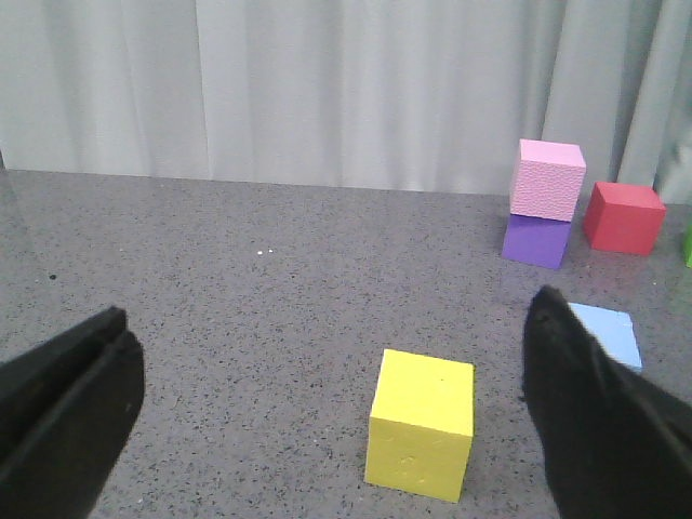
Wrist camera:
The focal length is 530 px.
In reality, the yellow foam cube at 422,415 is 0.059 meters wide.
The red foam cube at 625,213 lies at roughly 0.580 meters from the camera.
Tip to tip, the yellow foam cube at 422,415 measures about 0.084 meters.
